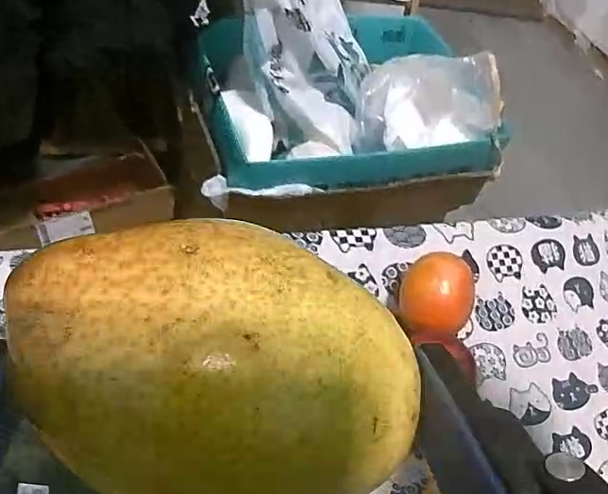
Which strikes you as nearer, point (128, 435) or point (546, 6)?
point (128, 435)

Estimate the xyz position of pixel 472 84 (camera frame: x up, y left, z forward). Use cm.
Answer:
(18.4, -20.2, 64.3)

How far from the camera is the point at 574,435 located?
42.2cm

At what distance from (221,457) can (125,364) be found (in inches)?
0.82

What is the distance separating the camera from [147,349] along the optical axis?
85mm

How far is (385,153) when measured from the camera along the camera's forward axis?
60.9cm

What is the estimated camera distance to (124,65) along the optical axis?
636mm

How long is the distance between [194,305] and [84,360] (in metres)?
0.02

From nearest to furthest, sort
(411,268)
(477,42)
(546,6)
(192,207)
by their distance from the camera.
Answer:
(411,268) → (192,207) → (477,42) → (546,6)

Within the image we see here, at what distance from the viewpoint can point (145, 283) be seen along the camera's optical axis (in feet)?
0.29

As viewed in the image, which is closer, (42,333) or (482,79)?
(42,333)

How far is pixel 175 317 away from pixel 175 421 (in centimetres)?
1.6

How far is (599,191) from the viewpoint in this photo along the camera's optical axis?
1.29 m

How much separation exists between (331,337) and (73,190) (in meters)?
0.79

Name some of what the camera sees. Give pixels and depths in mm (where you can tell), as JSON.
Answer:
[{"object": "orange fruit", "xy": [438, 293], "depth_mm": 414}, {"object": "yellow-green mango", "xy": [211, 376], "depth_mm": 85}, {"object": "teal box", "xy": [352, 166], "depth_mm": 608}, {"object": "red fruit", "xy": [455, 349]}]

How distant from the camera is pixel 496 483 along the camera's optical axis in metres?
0.08

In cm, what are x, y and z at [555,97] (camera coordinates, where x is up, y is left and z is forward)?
(41.0, -74.7, 154.1)

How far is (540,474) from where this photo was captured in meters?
0.08
